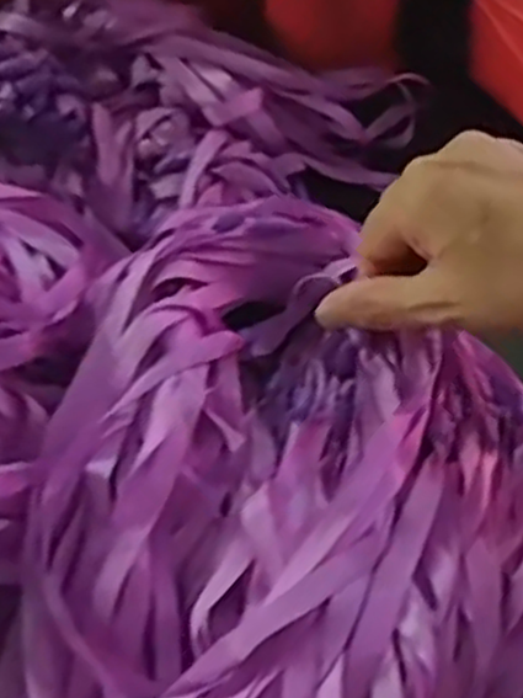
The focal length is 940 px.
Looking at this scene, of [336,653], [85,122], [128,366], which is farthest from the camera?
[85,122]

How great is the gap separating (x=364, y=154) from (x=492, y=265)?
9.35 inches

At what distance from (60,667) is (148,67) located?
32.0 centimetres

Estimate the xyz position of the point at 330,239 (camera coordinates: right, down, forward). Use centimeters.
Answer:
(3.1, -4.9, 42.3)

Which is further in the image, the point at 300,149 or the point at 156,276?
the point at 300,149

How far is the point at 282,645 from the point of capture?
0.995ft

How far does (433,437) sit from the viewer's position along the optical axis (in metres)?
0.36

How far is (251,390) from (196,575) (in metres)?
0.08

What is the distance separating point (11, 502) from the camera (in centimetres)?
35.9

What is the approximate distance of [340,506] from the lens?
0.33 metres

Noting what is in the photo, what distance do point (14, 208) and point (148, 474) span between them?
0.17m

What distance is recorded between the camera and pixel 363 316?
356 mm

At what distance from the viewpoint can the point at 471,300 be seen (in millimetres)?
318

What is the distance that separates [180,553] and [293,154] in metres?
0.24

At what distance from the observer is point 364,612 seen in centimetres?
31.1

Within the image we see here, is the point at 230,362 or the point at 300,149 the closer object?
the point at 230,362

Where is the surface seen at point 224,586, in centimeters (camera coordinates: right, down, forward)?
(-1.2, 8.2, 33.0)

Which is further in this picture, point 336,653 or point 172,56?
point 172,56

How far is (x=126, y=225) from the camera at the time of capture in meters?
0.48

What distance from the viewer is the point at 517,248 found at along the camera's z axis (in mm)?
304

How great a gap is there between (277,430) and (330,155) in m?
0.19

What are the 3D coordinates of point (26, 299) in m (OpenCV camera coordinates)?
(-0.097, -0.020, 0.404)

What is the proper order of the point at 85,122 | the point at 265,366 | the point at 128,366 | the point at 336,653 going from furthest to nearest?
the point at 85,122
the point at 265,366
the point at 128,366
the point at 336,653
